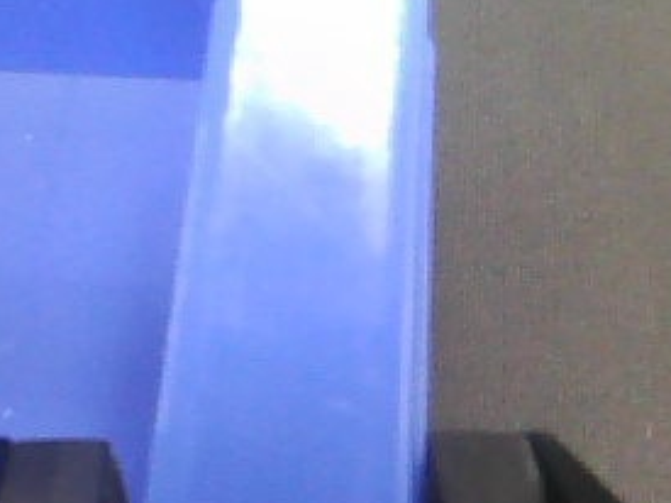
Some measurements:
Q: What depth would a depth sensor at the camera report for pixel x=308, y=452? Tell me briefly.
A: Roughly 103 millimetres from the viewpoint.
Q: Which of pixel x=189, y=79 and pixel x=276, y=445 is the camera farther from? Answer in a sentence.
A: Pixel x=189, y=79 sits farther back.
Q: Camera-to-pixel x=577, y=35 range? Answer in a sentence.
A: That's 589 millimetres.
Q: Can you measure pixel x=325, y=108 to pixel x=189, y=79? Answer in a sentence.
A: It's about 208 millimetres.
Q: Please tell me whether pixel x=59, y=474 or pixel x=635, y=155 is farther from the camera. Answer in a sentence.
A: That would be pixel x=635, y=155.
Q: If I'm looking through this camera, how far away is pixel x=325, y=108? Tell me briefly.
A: Around 118 millimetres.
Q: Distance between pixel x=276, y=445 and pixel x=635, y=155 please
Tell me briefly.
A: About 476 millimetres apart.
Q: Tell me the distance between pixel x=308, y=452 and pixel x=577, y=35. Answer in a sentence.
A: The distance is about 516 millimetres.
